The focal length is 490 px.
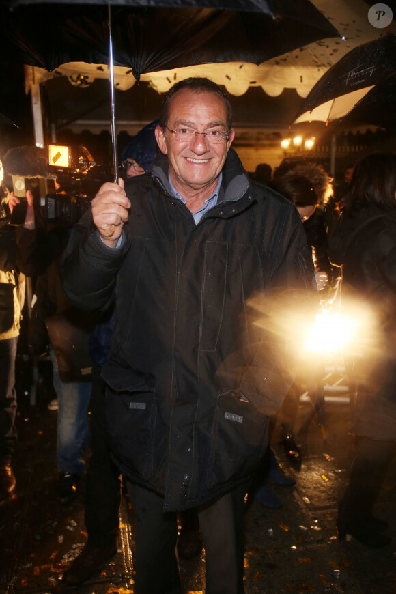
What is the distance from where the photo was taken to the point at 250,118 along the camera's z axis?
9250mm

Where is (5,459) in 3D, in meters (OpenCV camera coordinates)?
(-1.61, 1.37, 4.13)

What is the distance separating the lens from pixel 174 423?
6.88ft

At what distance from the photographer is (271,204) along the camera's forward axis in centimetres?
231

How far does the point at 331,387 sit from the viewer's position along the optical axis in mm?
5750

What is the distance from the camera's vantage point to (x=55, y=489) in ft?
13.5

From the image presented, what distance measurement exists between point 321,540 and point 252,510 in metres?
0.60

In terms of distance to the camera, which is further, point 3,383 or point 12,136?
point 12,136

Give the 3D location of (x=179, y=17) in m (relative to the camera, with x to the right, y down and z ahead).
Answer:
(-0.11, -1.65, 2.91)

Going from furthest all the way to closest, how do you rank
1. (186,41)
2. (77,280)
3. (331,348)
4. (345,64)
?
(331,348) > (345,64) > (186,41) > (77,280)

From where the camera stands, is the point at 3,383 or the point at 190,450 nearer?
the point at 190,450

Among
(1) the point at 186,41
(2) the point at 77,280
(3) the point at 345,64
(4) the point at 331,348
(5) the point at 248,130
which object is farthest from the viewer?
(5) the point at 248,130

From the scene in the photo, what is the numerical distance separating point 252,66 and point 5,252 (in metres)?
3.85

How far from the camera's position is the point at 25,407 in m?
5.58

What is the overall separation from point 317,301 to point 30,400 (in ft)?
13.8

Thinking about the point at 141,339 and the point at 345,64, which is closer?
the point at 141,339

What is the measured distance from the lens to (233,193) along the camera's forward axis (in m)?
2.24

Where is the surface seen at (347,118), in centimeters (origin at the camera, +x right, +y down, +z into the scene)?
(138, -165, 454)

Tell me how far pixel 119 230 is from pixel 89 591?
7.69 ft

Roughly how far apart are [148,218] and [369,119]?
10.3 feet

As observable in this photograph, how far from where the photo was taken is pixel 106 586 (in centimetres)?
306

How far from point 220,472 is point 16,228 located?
8.67 ft

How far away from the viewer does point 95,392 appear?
3.09 meters
